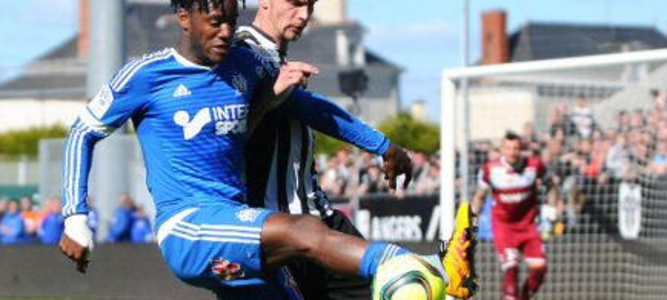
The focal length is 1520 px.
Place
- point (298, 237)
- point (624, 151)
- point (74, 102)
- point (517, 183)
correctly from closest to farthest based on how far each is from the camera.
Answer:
point (298, 237) < point (517, 183) < point (624, 151) < point (74, 102)

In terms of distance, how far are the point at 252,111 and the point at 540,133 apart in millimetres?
12946

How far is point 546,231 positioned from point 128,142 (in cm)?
1055

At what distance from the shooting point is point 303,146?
7148 millimetres

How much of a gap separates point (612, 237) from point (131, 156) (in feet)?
38.4

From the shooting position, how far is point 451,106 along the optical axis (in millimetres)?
17414

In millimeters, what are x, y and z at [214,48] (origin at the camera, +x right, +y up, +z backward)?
(-486, 414, -6204)

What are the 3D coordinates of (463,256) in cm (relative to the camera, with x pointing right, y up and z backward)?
(50, -41, -594)

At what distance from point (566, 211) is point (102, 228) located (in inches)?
422

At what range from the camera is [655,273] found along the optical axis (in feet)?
59.4

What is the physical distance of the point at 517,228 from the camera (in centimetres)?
1576

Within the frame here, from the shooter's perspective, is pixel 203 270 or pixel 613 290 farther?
pixel 613 290

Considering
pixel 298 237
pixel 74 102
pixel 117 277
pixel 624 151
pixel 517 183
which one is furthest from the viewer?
pixel 74 102

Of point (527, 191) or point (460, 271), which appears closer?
point (460, 271)

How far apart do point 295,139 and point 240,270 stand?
1239 mm

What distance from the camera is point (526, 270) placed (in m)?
19.3

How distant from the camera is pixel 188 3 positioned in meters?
6.26

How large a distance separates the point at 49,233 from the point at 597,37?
52.4m

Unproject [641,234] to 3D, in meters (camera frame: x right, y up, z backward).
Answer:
(3.68, -1.01, -18.33)

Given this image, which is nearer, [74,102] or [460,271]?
[460,271]

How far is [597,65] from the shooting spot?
53.6 feet

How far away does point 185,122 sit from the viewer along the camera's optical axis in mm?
6269

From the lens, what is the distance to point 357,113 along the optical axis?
2156 centimetres
